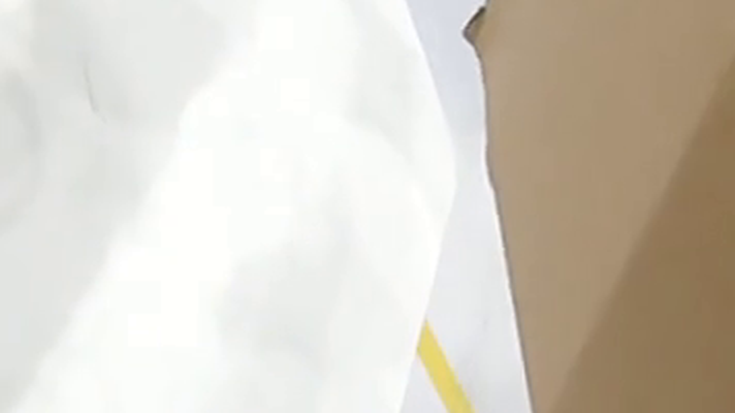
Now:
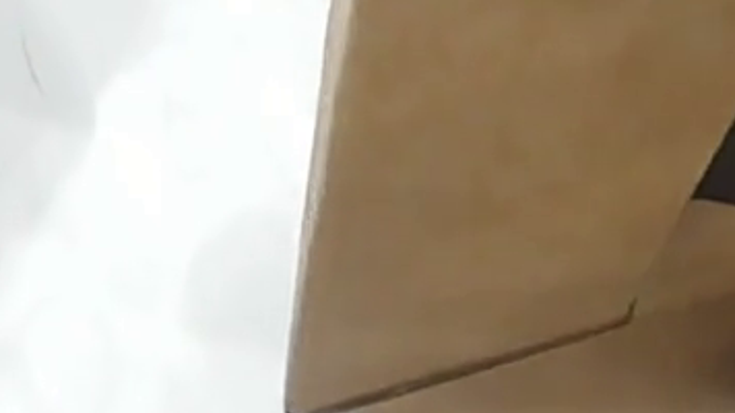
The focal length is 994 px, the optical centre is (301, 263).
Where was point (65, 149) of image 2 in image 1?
[118, 172]
